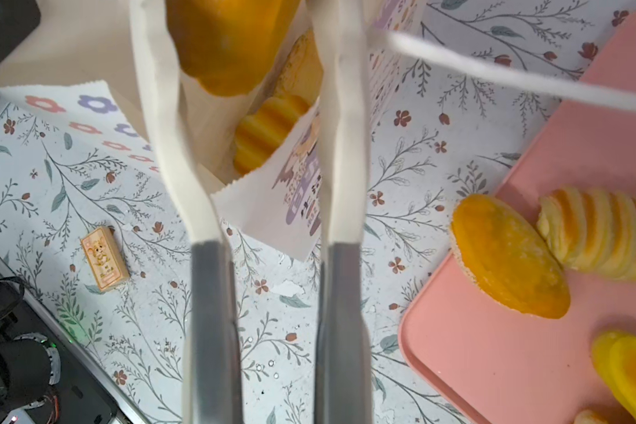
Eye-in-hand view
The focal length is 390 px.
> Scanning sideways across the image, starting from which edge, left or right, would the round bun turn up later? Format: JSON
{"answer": "left"}
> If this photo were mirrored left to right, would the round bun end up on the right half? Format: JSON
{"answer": "no"}
